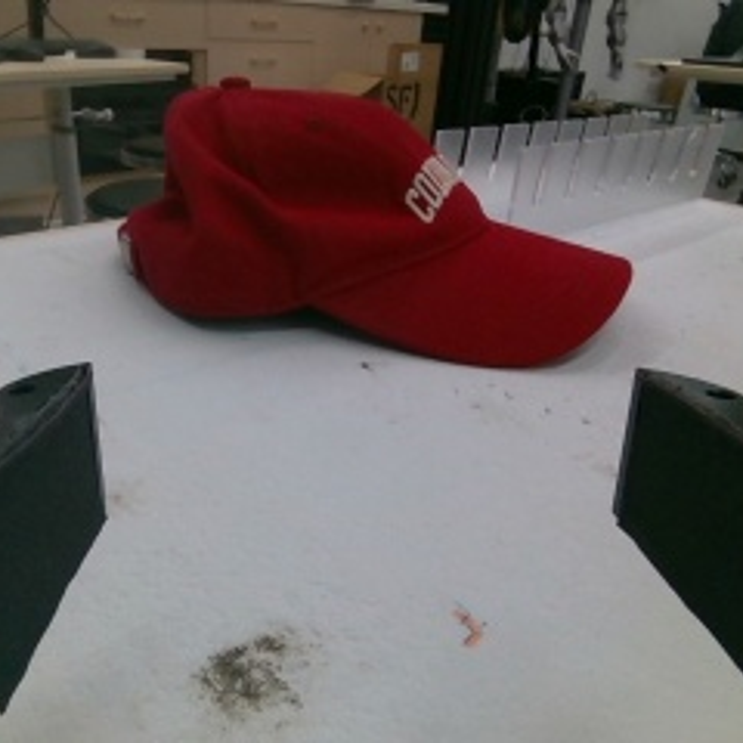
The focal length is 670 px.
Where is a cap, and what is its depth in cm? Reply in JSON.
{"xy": [366, 233], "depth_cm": 30.6}
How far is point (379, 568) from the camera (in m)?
0.184
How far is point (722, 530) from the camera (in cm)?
8.0
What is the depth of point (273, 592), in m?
0.175
